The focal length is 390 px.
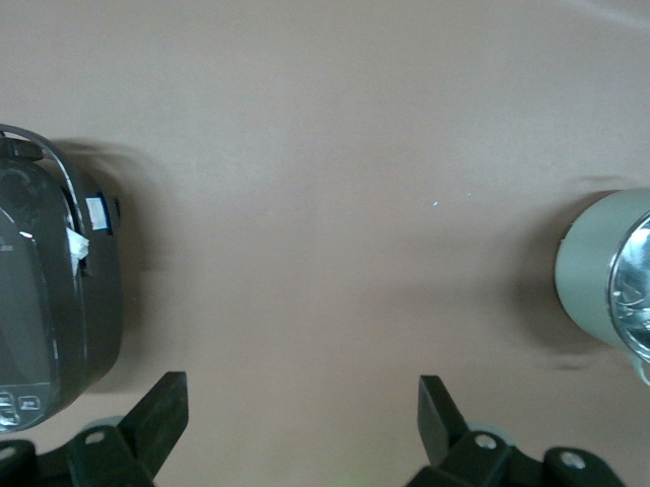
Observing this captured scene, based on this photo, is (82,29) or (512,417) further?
(512,417)

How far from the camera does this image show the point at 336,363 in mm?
658

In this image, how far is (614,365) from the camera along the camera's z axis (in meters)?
0.659

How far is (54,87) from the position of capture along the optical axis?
0.597 m

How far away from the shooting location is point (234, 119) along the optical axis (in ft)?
1.985

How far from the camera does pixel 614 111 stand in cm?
60.6

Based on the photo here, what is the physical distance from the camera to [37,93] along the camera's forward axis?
1.964 feet

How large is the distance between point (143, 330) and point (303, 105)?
0.448m

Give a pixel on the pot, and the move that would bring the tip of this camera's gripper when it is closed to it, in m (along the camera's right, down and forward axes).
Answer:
(598,269), offset (0.372, -0.034, 0.357)

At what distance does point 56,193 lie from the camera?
47.5cm

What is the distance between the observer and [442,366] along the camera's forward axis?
0.659m

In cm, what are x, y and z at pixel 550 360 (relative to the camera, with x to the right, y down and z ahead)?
(37.5, 19.0, 65.8)

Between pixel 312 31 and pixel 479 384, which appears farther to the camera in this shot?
pixel 479 384

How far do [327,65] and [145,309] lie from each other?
0.486 m

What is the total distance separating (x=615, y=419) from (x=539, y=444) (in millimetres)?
136

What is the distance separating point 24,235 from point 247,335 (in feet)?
1.104

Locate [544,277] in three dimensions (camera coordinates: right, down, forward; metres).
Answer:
(0.354, 0.048, 0.639)
